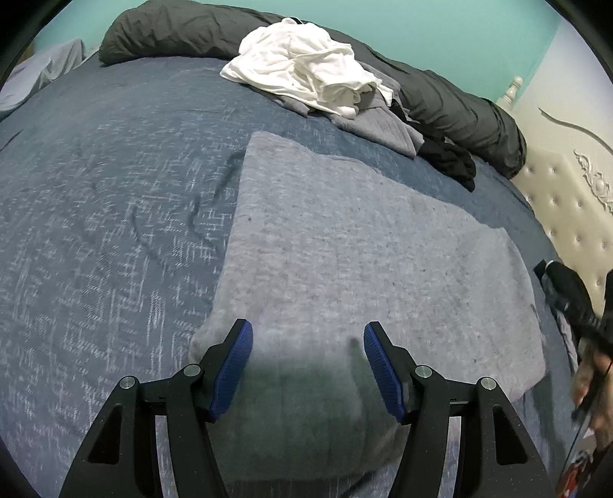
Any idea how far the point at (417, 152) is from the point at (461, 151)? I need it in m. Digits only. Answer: 0.227
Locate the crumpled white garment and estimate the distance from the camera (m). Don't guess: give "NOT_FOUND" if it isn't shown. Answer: (307, 65), 0.336 metres
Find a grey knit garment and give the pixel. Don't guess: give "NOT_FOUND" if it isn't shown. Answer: (364, 261)
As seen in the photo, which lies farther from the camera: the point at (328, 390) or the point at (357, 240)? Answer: point at (357, 240)
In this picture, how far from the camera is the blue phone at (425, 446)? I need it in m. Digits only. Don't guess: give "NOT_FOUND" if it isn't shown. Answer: NOT_FOUND
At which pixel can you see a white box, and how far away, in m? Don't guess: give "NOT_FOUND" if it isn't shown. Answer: NOT_FOUND
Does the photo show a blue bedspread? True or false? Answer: True
